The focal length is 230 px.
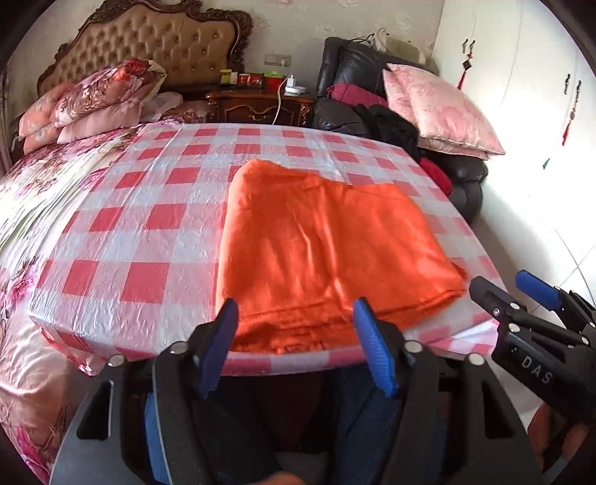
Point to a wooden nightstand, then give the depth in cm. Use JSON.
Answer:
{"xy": [260, 105], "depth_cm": 102.3}

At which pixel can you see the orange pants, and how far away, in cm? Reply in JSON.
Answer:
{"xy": [327, 246], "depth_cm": 26.6}

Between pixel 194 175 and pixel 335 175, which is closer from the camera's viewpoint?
pixel 194 175

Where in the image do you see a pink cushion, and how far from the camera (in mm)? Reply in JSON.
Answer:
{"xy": [439, 107], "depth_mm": 719}

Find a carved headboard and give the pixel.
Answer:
[160, 40]

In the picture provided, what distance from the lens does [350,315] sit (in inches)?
7.78

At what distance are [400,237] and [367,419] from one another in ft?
0.837

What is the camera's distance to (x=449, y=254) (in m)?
0.333

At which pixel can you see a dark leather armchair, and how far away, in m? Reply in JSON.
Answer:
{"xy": [372, 74], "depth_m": 0.957}

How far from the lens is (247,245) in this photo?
24.9 centimetres

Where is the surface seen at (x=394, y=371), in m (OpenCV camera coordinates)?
(0.033, 0.042, 0.065)

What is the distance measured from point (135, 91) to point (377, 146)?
4.018ft

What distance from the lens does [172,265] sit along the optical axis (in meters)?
0.242

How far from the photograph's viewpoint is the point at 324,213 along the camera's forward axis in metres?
0.296

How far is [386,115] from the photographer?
0.815 metres

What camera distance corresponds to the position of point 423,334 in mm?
231

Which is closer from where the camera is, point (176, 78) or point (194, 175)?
point (194, 175)

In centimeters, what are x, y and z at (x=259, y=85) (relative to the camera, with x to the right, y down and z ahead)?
(-21.8, -94.5, 110.5)

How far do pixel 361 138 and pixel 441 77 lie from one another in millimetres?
1259

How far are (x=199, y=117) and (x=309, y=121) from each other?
603 mm

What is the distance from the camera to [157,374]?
57 millimetres

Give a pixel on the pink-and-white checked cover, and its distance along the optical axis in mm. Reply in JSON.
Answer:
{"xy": [141, 215], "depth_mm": 286}

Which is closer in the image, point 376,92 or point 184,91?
point 376,92
